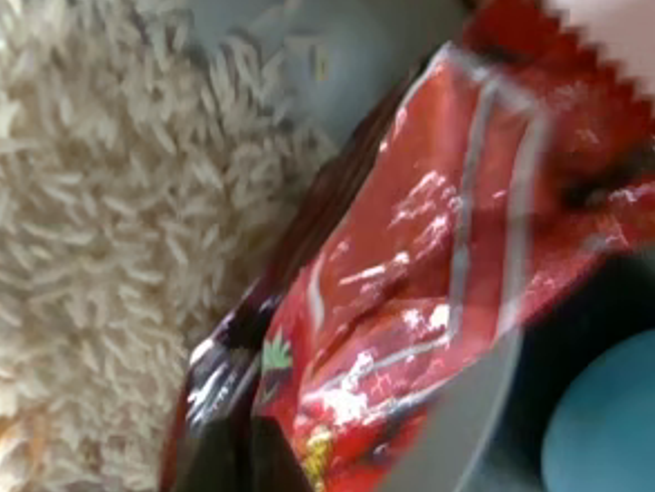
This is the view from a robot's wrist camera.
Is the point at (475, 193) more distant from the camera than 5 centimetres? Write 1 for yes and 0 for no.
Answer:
1
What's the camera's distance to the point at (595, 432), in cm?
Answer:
Around 16.7 centimetres.
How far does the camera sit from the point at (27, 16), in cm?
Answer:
Around 10.6 centimetres.
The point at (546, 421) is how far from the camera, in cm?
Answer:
Around 18.4 centimetres.
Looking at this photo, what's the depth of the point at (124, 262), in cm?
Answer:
Around 11.6 centimetres.
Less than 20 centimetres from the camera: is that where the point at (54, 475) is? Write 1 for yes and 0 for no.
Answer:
1
